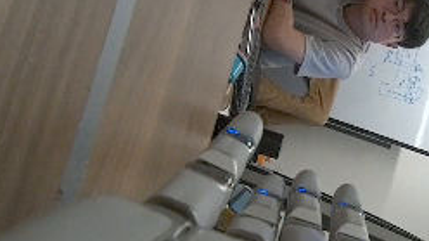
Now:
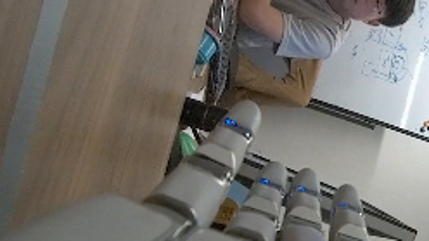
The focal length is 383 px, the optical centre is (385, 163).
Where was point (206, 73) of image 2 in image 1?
[231, 92]
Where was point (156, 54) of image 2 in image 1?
[197, 71]
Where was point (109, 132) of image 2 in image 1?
[154, 143]
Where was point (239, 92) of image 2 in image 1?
[260, 111]
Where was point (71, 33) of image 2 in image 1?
[131, 49]
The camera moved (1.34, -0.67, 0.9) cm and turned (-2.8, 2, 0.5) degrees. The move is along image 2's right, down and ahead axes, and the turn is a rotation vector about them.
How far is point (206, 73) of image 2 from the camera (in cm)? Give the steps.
Same point in image 1: (231, 92)
Lens distortion: small, but non-square pixels can throw off triangulation
Depth ≈ 92.1 cm
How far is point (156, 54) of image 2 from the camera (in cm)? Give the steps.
Same point in image 1: (197, 71)
Lens distortion: small, but non-square pixels can throw off triangulation
Depth ≈ 34.0 cm
